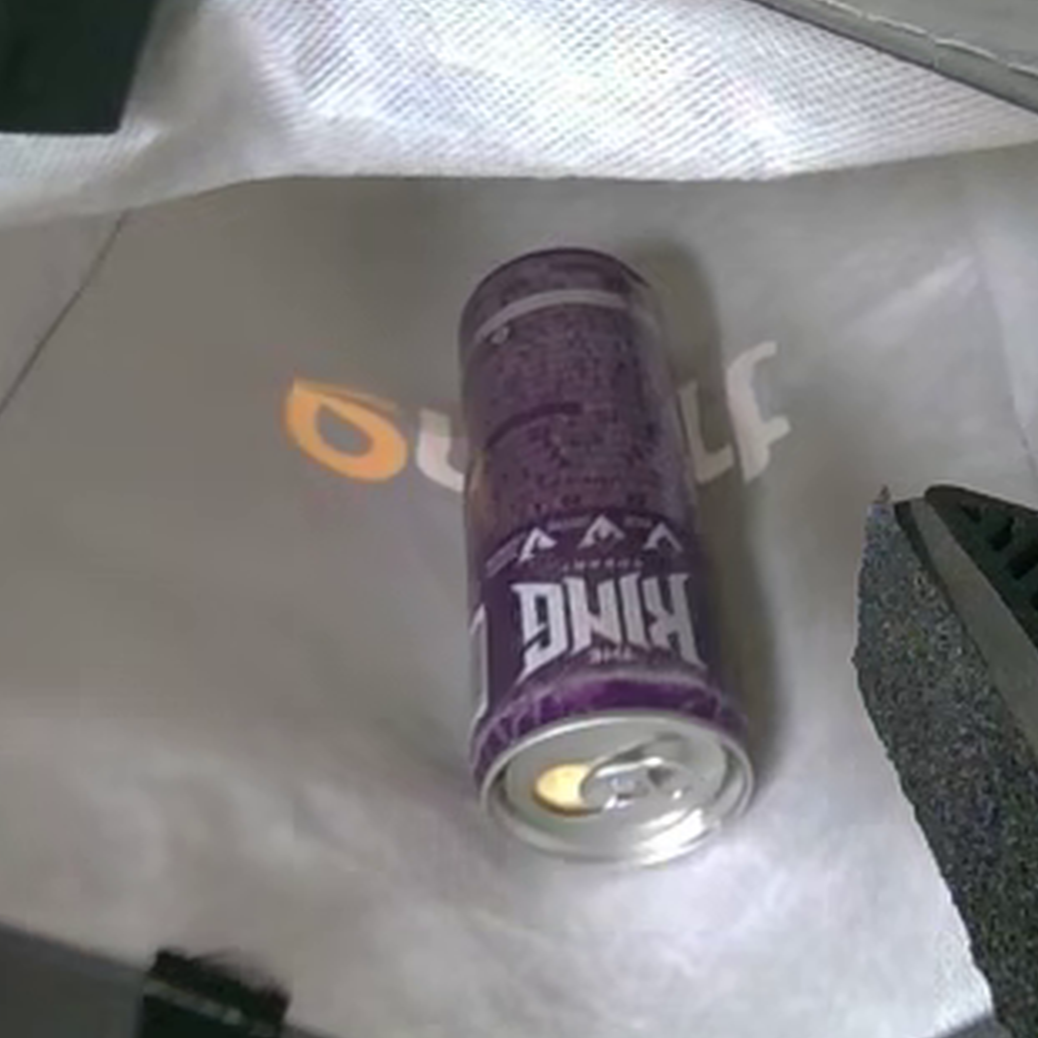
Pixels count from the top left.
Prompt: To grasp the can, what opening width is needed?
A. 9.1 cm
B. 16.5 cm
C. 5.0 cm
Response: C. 5.0 cm

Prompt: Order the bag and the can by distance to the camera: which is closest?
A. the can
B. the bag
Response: B. the bag

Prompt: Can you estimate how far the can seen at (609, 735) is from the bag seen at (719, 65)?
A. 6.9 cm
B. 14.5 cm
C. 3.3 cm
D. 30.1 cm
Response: B. 14.5 cm

